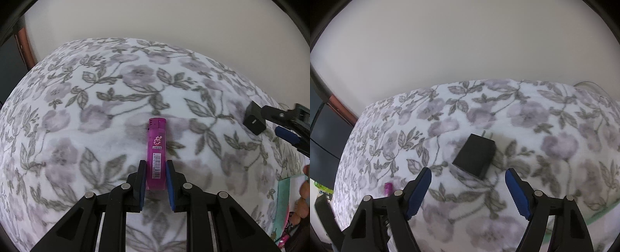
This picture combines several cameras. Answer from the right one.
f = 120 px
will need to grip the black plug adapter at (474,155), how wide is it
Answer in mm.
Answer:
The real width of the black plug adapter at (474,155) is roughly 46 mm.
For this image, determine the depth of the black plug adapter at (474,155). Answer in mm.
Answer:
The black plug adapter at (474,155) lies at roughly 152 mm from the camera.
